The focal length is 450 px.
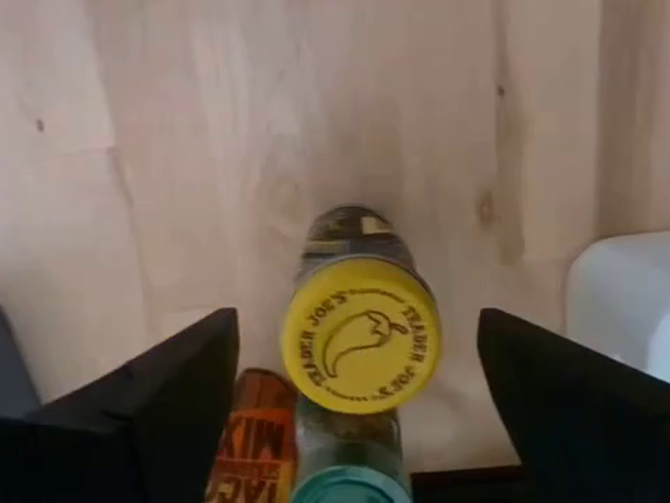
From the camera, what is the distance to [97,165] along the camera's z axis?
225 millimetres

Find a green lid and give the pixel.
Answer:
(348, 489)

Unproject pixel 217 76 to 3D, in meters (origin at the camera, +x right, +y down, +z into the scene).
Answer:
(-0.056, -0.084, 0.214)

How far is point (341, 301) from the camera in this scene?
128mm

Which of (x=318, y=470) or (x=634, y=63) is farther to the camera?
(x=634, y=63)

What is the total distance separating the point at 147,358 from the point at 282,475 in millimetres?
144

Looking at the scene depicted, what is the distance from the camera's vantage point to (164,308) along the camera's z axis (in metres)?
0.244

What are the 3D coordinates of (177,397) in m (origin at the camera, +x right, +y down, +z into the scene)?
(-0.025, 0.023, 0.070)

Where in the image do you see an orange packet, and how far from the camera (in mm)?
(264, 426), 214 mm

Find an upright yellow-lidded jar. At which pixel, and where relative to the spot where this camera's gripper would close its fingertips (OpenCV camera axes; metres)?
(360,336), offset (0.002, 0.004, 0.022)

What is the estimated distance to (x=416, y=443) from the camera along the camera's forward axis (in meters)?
0.266

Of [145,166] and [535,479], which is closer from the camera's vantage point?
[535,479]

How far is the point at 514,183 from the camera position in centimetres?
22.7

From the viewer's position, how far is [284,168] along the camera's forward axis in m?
0.225

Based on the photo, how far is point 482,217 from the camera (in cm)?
23.1

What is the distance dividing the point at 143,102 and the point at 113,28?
35 millimetres

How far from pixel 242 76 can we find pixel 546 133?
0.486 ft

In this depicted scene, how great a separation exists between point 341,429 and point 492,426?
13.9cm

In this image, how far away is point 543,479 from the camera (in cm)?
8.3
